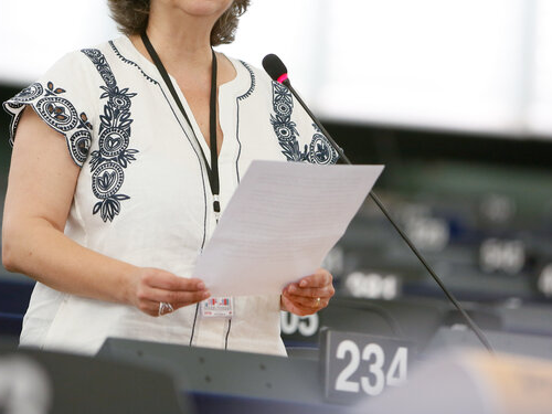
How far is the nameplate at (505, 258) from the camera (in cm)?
1136.7
